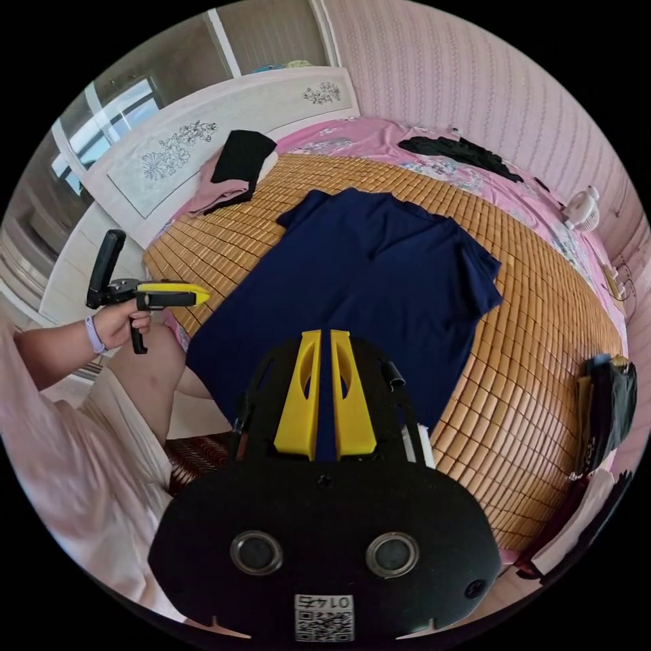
Of the two, the surface at column 350, row 412 and the surface at column 310, row 298, which one is farther back? Answer: The surface at column 310, row 298.
Depth check: is the surface at column 367, row 276 in front of the surface at column 194, row 209 from the camera's point of view? Answer: Yes.
Please estimate how far the surface at column 215, row 336 lies from the surface at column 367, row 276. [cm] Don't use digits. Answer: Thirty-three centimetres.
